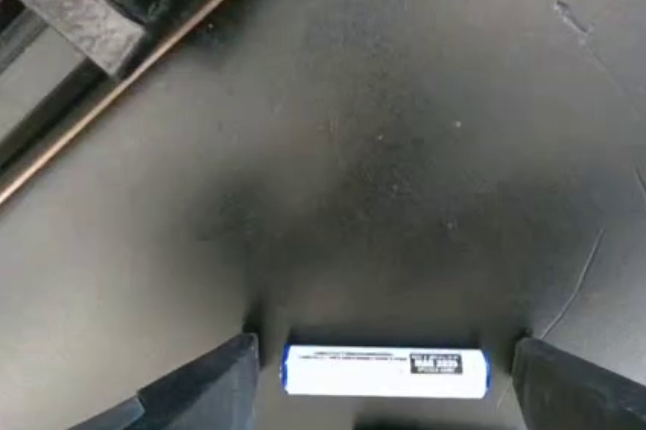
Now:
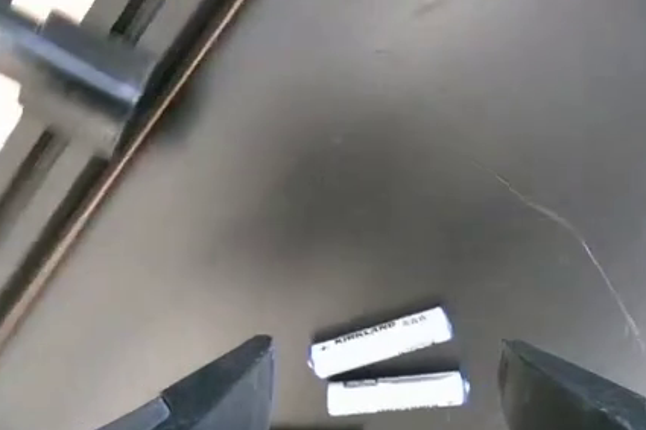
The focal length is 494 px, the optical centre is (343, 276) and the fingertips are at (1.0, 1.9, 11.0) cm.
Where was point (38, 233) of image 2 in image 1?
out of view
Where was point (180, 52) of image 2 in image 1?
out of view
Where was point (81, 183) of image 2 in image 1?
[57, 100]
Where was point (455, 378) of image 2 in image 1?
out of view
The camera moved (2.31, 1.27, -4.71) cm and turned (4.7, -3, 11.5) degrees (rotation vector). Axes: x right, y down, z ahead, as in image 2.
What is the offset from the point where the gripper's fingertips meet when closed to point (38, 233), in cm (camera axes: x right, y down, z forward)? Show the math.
Match in image 1: out of view, so can't triangulate
Estimated depth ≈ 13.1 cm
Right of the camera = (x − centre x) × depth ÷ focal length = (38 − 343) × 13.1 ÷ 494 = -8.1 cm
Down from the camera = (y − centre y) × depth ÷ focal length = (233 − 276) × 13.1 ÷ 494 = -1.1 cm
From the fingertips = (right, down, depth) − fingertips = (-8.1, -1.1, 13.1) − (1.0, 1.9, 11.0) = (-9.1, -3.0, 2.1) cm
Between the fingers? no
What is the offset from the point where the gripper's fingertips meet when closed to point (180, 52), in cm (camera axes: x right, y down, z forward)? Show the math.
Match in image 1: out of view, so can't triangulate
Estimated depth ≈ 13.0 cm
Right of the camera = (x − centre x) × depth ÷ focal length = (180 − 343) × 13.0 ÷ 494 = -4.3 cm
Down from the camera = (y − centre y) × depth ÷ focal length = (52 − 276) × 13.0 ÷ 494 = -5.9 cm
From the fingertips = (right, down, depth) − fingertips = (-4.3, -5.9, 13.0) − (1.0, 1.9, 11.0) = (-5.3, -7.8, 2.0) cm
Between the fingers? no
